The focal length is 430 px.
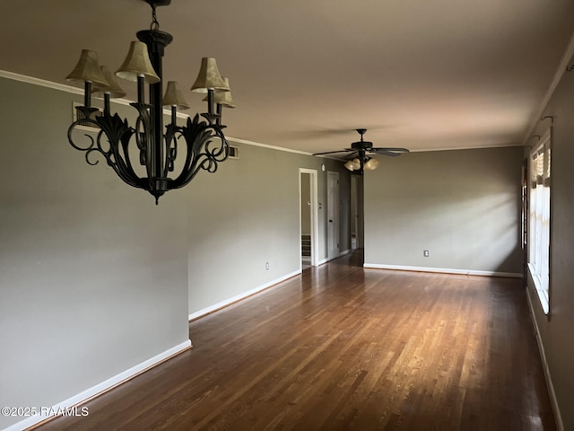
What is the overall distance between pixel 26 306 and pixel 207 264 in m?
2.67

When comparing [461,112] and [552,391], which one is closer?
[552,391]

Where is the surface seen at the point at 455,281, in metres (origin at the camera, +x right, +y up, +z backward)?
(2.74, -1.08, -7.02)

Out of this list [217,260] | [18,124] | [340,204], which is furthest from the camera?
[340,204]

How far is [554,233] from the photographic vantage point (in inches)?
120

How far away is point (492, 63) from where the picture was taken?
8.53ft

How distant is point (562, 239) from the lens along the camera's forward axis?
266cm

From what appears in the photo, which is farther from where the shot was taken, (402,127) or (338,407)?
(402,127)

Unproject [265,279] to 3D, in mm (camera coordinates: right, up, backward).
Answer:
(-328, -998, -6703)

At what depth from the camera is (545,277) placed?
4043 mm

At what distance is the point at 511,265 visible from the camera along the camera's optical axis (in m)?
7.22

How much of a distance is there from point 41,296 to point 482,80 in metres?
3.32

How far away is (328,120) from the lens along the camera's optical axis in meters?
4.46

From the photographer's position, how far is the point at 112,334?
11.0ft

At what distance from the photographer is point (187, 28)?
6.64 ft

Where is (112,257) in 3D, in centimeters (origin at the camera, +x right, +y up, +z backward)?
(-136, -33, -336)

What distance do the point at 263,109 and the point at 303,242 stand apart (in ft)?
20.3

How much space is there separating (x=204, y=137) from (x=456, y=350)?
335cm

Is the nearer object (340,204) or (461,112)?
(461,112)

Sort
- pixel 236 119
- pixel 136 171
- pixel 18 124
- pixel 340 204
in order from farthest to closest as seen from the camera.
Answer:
pixel 340 204, pixel 236 119, pixel 136 171, pixel 18 124

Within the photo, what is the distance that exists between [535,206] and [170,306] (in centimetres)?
415

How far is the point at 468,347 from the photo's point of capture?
4078 millimetres

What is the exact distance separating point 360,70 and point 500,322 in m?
3.56
